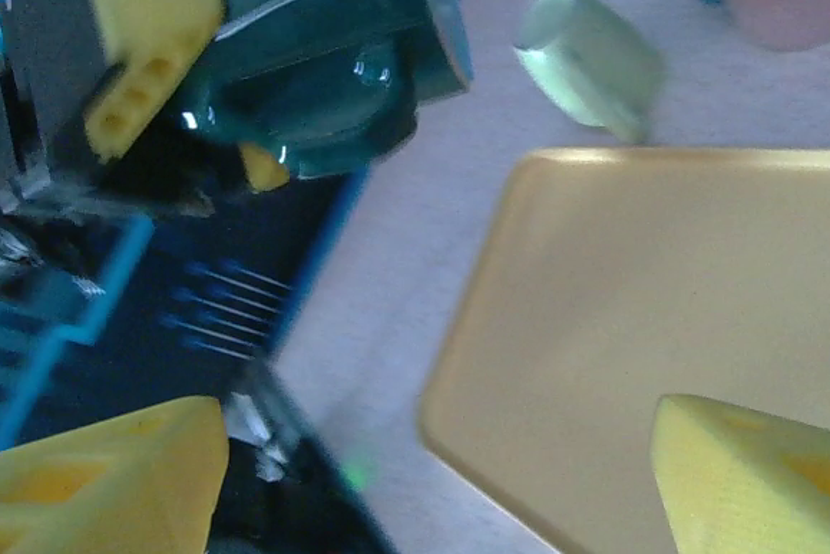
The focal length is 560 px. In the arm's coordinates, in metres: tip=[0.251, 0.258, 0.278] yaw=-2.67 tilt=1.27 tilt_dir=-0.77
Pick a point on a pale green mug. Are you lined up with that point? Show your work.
Pale green mug: at (592, 59)
Where the gripper would land if lowered straight down: below the picture
Offset right in the picture ≈ -0.029 m
Offset up in the picture ≈ 0.302 m
Picture right, in the arm's axes = (cos(yaw), sin(yaw)) = (cos(-2.67), sin(-2.67)) = (-0.891, -0.454)
Picture up, in the arm's axes = (-sin(yaw), cos(yaw)) = (0.454, -0.891)
Move = offset right × picture right + offset up × picture up = -0.029 × (-0.891, -0.454) + 0.302 × (0.454, -0.891) = (0.163, -0.256) m
Goal = tip + move = (0.251, 0.258) + (0.163, -0.256) = (0.414, 0.002) m
Length of the move = √(0.163² + (-0.256)²) = 0.303 m
Lined up (within 0.02 m)? 0.303 ≥ 0.02, so no
